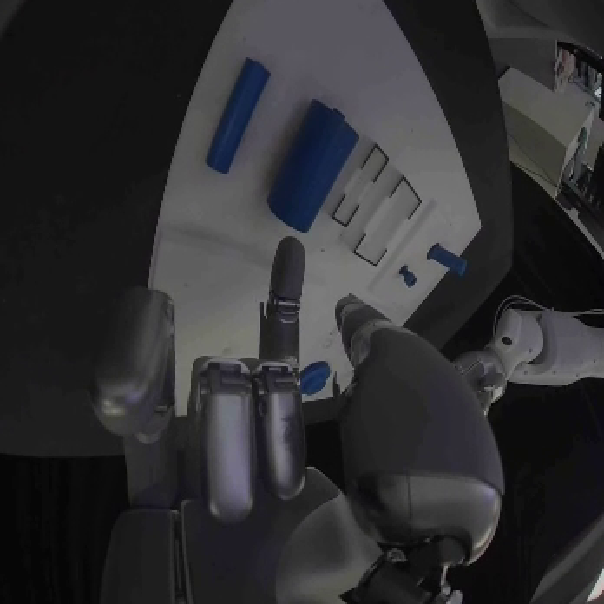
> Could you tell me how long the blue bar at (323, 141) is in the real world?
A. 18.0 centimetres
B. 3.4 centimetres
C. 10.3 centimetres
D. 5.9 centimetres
D
